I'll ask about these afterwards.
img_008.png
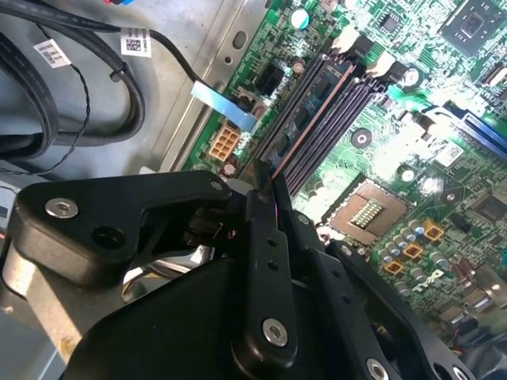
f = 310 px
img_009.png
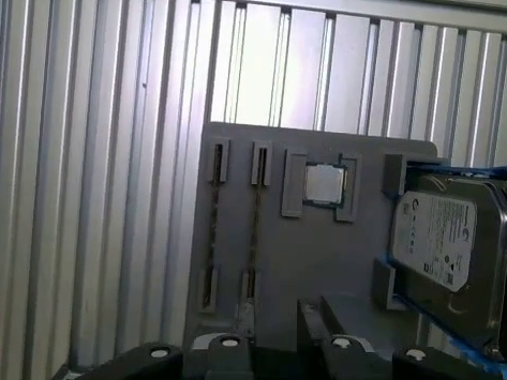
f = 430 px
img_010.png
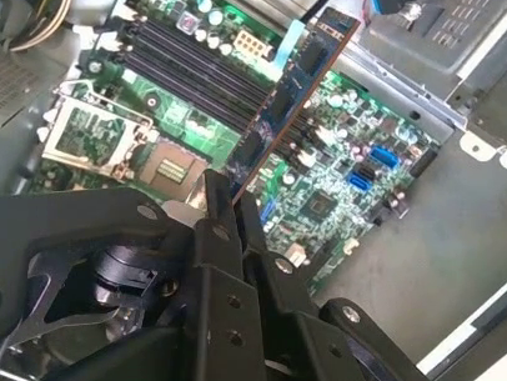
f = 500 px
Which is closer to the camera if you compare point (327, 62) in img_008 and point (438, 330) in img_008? Point (327, 62) in img_008
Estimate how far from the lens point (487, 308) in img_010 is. Approximately 24.2 centimeters
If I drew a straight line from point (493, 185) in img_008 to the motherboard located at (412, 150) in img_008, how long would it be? Approximately 6.2 centimeters
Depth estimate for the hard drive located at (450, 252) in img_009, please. Approximately 27.7 centimeters
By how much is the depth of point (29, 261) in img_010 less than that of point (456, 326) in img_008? 16.3 centimeters
